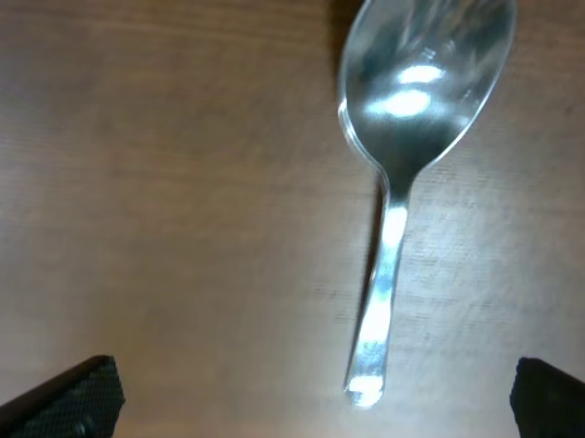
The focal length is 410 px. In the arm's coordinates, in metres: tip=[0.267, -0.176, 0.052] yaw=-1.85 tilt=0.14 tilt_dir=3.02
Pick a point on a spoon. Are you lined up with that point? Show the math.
Spoon: at (426, 48)
Going straight down, the gripper lands at: (308, 229)
Offset right in the image ≈ 0.031 m
Offset up in the image ≈ 0.062 m
Image right, in the arm's axes = (cos(yaw), sin(yaw)) = (cos(-1.85), sin(-1.85)) = (-0.276, -0.961)
Image up, in the arm's axes = (-sin(yaw), cos(yaw)) = (0.961, -0.276)
Move = offset right × image right + offset up × image up = 0.031 × (-0.276, -0.961) + 0.062 × (0.961, -0.276) = (0.051, -0.047) m
Target = tip + move = (0.267, -0.176) + (0.051, -0.047) = (0.318, -0.223) m
Distance to move = √(0.051² + (-0.047)²) = 0.069 m
Lined up (within 0.02 m)? 0.069 ≥ 0.02, so no
